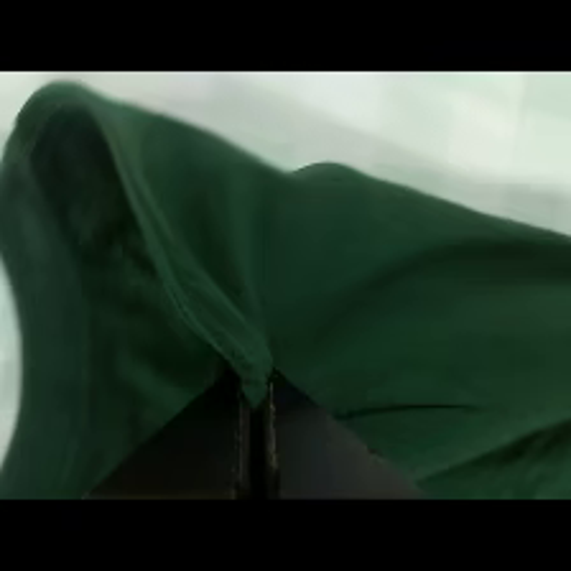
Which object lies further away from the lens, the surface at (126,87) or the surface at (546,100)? surface at (546,100)
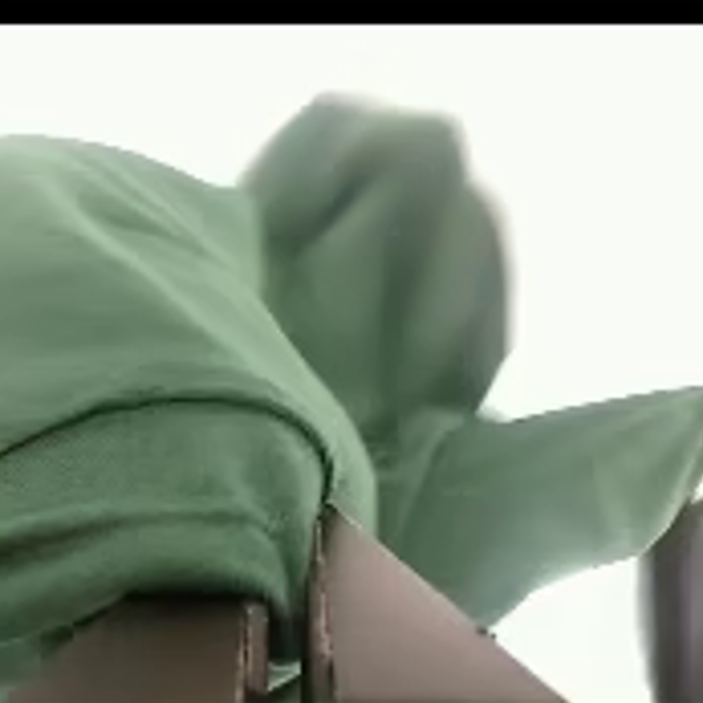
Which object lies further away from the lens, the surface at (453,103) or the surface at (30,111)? surface at (453,103)
